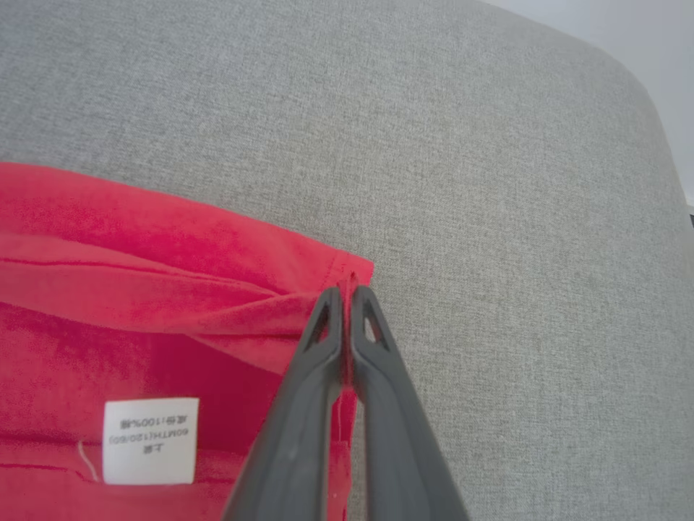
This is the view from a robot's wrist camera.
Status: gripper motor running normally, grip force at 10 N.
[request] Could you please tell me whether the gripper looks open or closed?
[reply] Closed, pinching some fabric.
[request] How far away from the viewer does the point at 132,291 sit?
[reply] About 12.5 cm
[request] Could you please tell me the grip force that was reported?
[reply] 10 N
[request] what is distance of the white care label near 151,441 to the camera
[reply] About 11.6 cm
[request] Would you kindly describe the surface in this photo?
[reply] It is a grey, woven-textured fabric surface with a rounded corner.
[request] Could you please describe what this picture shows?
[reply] Two grey gripper fingers pinch the edge of a red garment with a white printed label, which lies on a grey fabric surface.
